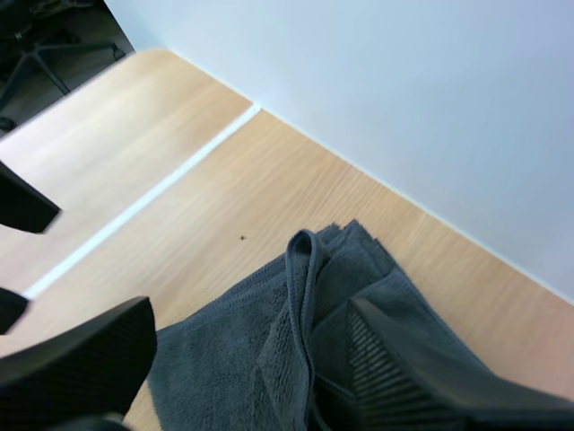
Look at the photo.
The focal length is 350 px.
The towel at <224, 368> sits 207 millimetres from the camera.
distance from the towel at <224, 368> to point <133, 276> is roughly 97 millimetres
The camera sees point <267, 103> at a depth of 325 millimetres.
